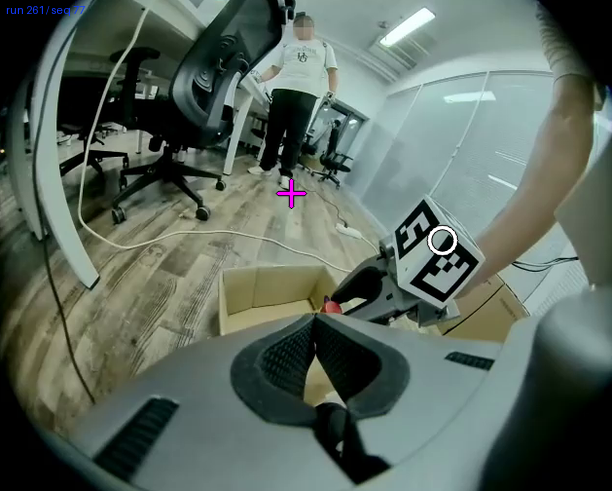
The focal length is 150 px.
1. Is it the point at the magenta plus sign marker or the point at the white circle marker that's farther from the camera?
the point at the magenta plus sign marker
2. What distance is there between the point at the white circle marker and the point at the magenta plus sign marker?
1.43 meters
